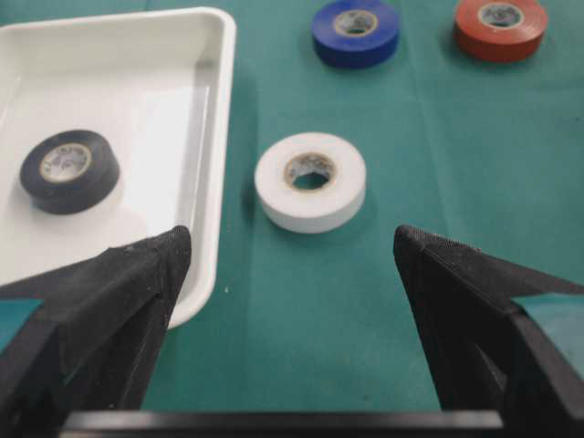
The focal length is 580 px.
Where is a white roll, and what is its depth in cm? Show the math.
Position in the image: (342, 187)
Endpoints: (255, 182), (365, 182)
Size in pixels = 365 - 255 = 110 px
True size ≈ 7.4 cm
Depth = focal length × true size / size in pixels = 580 × 7.4 / 110 = 39.0 cm
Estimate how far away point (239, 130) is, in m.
0.455
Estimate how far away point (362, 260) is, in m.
0.374
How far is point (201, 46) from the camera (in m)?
0.496
